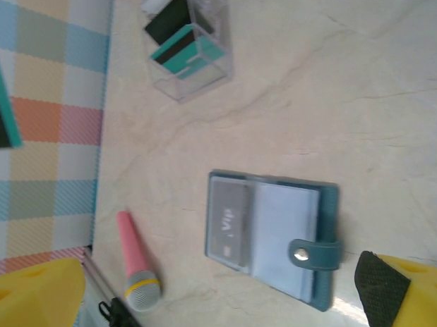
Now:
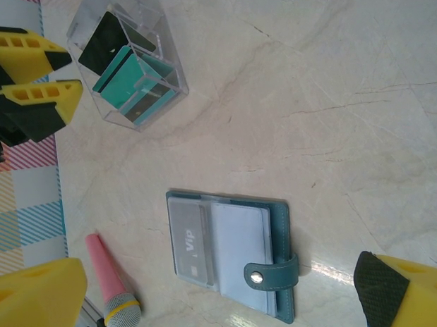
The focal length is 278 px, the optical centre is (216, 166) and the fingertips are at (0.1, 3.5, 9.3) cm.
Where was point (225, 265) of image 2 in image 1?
[262, 246]
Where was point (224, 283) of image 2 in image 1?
[257, 264]
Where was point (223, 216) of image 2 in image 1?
[268, 195]
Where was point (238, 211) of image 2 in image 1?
[286, 191]
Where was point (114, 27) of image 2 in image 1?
[181, 7]
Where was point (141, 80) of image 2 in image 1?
[194, 58]
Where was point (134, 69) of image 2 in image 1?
[190, 47]
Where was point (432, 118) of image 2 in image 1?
out of view
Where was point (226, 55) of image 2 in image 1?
[294, 42]
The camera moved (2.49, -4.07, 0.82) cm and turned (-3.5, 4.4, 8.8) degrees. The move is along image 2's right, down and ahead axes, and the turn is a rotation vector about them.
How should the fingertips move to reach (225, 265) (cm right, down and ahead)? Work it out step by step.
Match in image 1: (262, 246)
Lens distortion: small
Corrected for the turn = (262, 246) rotated by (3.5, -4.4, -8.8) degrees = (250, 221)
Parallax in y = 221 - 265 = -44 px
Pixels from centre = 221 - 166 = 55 px
Depth = (focal length × move down - pixels from centre × move ahead) / parallax = (278 × (-4.07) - 55 × 0.82) / (-44) = (-1131.46 - 45.1) / (-44) = -1176.56 / (-44) = 26.7 cm
Right of the camera = (x - centre x) × depth / focal length = (225 - 216) × 26.7 / 278 = 0.9 cm
Down from the camera = (y - centre y) × depth / focal length = (265 - 166) × 26.7 / 278 = 9.5 cm
From the fingertips = (right, down, depth) - fingertips = (0.9, 9.5, 26.7) - (0.1, 3.5, 9.3) = (0.8, 6.0, 17.4) cm
Is that point where the fingertips would close? no
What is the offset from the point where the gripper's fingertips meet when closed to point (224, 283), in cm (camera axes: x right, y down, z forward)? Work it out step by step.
Match in image 1: (257, 264)
Lens distortion: small
Corrected for the turn = (257, 264) rotated by (3.5, -4.4, -8.8) degrees = (248, 239)
Parallax in y = 239 - 283 = -44 px
Pixels from centre = 239 - 166 = 73 px
Depth = (focal length × move down - pixels from centre × move ahead) / parallax = (278 × (-4.07) - 73 × 0.82) / (-44) = (-1131.46 - 59.86) / (-44) = -1191.32 / (-44) = 27.1 cm
Right of the camera = (x - centre x) × depth / focal length = (224 - 216) × 27.1 / 278 = 0.8 cm
Down from the camera = (y - centre y) × depth / focal length = (283 - 166) × 27.1 / 278 = 11.4 cm
From the fingertips = (right, down, depth) - fingertips = (0.8, 11.4, 27.1) - (0.1, 3.5, 9.3) = (0.7, 7.9, 17.8) cm
Is that point where the fingertips would close? no
